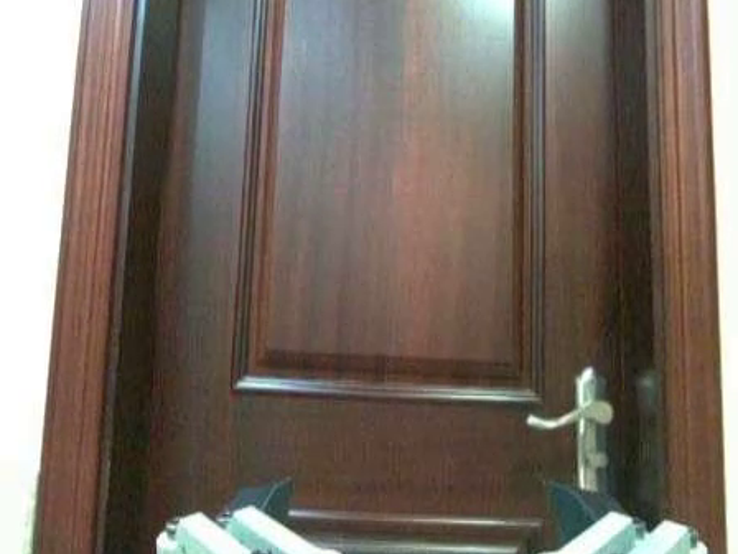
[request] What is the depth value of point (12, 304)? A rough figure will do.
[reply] It's 70 centimetres away.
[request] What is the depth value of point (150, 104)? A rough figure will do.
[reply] It's 75 centimetres away.
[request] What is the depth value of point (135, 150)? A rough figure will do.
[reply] It's 72 centimetres away.
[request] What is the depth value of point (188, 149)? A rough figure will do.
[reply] It's 80 centimetres away.
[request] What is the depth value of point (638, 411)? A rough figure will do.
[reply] It's 70 centimetres away.
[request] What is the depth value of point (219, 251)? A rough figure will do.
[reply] It's 78 centimetres away.
